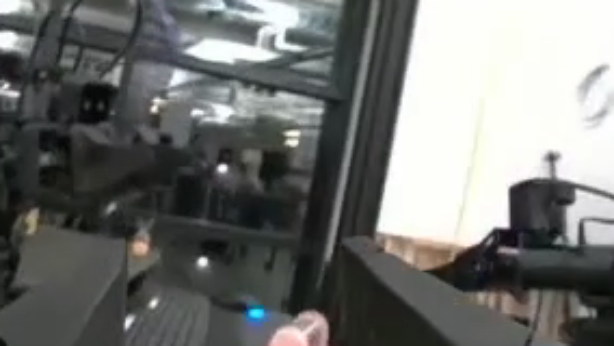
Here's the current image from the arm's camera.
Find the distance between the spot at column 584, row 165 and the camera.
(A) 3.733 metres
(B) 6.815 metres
A
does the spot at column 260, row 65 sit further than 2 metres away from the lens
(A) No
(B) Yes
B
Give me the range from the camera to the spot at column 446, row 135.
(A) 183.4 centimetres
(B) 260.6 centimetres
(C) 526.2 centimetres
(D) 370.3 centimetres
D
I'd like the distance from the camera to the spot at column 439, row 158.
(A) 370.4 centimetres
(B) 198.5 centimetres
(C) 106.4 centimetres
A
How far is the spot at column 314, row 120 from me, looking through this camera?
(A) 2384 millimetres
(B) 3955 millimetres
B
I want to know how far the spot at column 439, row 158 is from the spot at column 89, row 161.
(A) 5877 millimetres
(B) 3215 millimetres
B
